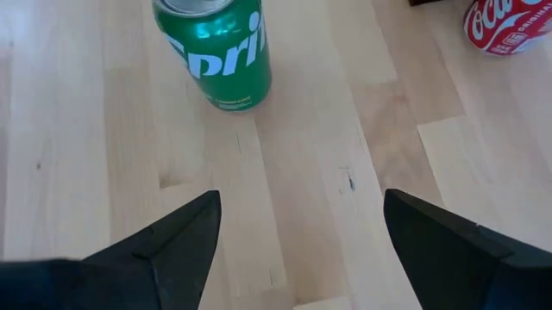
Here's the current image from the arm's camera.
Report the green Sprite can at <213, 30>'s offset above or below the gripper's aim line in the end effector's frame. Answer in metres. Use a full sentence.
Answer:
In the gripper frame, the vertical correction needed to align with the green Sprite can at <213, 30> is 0.07 m up.
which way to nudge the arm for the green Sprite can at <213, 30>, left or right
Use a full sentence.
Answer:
Compared with the jaws, the green Sprite can at <213, 30> is off to the left.
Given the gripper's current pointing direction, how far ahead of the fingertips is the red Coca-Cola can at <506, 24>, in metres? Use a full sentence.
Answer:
To be level with the red Coca-Cola can at <506, 24>, the gripper must still advance 0.16 m.
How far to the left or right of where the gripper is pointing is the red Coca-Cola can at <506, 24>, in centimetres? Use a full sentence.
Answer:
The left-right offset of the red Coca-Cola can at <506, 24> with respect to the end effector is 18 cm to the right.
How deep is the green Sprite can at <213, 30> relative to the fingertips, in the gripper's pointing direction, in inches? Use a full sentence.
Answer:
The approach-axis offset between the TCP and the green Sprite can at <213, 30> is 3 in.
